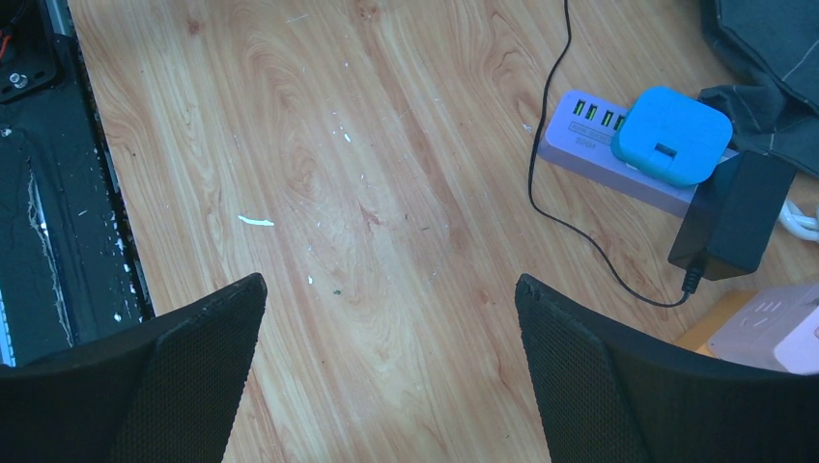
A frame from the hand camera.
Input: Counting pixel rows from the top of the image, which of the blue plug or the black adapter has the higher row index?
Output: the black adapter
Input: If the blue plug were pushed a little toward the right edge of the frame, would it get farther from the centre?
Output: yes
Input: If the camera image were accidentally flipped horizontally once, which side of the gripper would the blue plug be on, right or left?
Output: left
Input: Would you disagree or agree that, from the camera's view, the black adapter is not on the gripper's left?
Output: agree
